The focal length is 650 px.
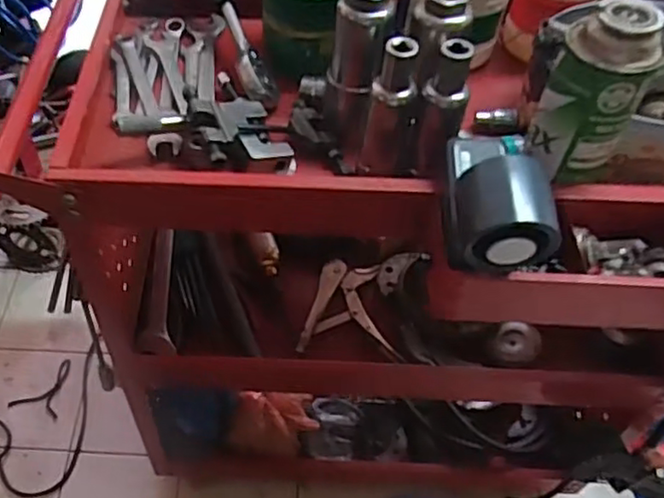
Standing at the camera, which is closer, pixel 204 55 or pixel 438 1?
pixel 438 1

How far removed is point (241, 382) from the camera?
2.774 ft

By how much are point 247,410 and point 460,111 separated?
59.7cm

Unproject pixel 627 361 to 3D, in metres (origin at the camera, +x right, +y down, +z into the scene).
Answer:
(0.384, 0.150, 0.898)

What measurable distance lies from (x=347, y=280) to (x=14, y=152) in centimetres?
49.9

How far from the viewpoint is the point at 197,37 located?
746mm

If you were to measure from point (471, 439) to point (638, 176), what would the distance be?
23.62 inches

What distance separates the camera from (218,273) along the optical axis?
2.858 feet

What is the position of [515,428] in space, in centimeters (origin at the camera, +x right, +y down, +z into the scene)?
(30.4, 30.4, 111.7)

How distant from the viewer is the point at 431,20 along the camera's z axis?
1.843 feet

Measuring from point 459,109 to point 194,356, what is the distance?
17.75 inches

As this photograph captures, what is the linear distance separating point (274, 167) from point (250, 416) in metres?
0.491

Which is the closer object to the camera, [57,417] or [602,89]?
[602,89]

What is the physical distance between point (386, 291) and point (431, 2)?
42.6cm

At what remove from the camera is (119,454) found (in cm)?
109.6

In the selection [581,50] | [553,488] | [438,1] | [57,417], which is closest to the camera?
[581,50]

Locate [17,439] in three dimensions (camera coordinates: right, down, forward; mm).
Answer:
(-568, 344, 1095)

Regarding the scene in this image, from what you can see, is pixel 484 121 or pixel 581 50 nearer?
pixel 581 50

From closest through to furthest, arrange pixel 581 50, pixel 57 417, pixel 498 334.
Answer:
pixel 581 50
pixel 498 334
pixel 57 417

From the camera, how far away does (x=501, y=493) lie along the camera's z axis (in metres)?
1.050

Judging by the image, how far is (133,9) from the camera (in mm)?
785

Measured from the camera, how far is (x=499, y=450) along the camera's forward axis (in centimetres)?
106.1

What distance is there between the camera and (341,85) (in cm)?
61.0
